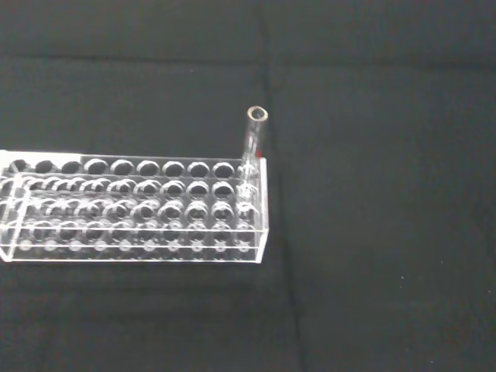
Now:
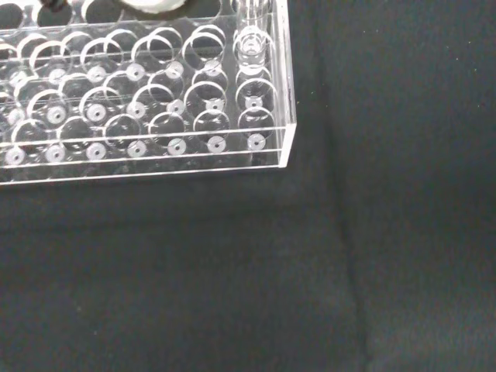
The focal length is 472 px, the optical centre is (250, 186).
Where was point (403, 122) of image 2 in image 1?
[328, 245]
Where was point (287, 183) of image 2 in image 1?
[259, 273]
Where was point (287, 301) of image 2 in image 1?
[255, 343]
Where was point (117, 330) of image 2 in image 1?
[148, 353]
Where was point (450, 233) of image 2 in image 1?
[354, 311]
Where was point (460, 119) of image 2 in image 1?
[361, 247]
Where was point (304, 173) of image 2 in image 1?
[270, 268]
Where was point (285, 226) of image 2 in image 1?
[257, 298]
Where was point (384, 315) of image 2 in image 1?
[314, 356]
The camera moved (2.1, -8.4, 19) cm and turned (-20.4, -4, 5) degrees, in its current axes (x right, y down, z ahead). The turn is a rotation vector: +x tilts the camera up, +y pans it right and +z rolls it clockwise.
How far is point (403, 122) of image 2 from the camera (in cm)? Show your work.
In image 1: (328, 245)
Lens distortion: small
Corrected for the turn = (328, 245) rotated by (20.4, 4, -5) degrees = (362, 65)
Disparity in y = 65 - 122 = -57 px
Pixels from centre = 65 - 186 = -121 px
Depth = (focal length × move down - pixels from centre × move ahead) / disparity = (472 × (-8.4) - (-121) × 19) / (-57) = (-3964.8 - (-2299)) / (-57) = -1665.8 / (-57) = 29.2 cm
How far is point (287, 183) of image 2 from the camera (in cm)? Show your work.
In image 1: (259, 273)
Lens distortion: small
Corrected for the turn = (259, 273) rotated by (20.4, 4, -5) degrees = (293, 101)
Disparity in y = 101 - 183 = -82 px
Pixels from centre = 101 - 186 = -85 px
Depth = (focal length × move down - pixels from centre × move ahead) / disparity = (472 × (-8.4) - (-85) × 19) / (-82) = (-3964.8 - (-1615)) / (-82) = -2349.8 / (-82) = 28.7 cm
